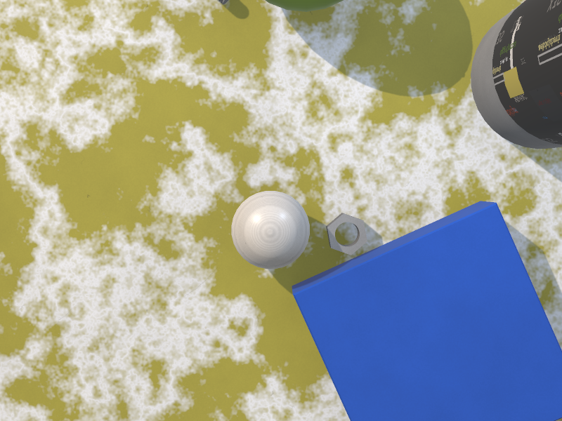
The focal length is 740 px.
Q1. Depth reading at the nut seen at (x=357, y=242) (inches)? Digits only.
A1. 15.1

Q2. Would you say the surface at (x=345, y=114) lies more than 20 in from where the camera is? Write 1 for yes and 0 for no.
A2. 0

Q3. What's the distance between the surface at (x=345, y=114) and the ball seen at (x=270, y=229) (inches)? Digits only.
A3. 3.2

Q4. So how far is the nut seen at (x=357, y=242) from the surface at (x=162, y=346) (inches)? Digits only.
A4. 4.7

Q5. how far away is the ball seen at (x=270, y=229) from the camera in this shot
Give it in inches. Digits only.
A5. 13.9

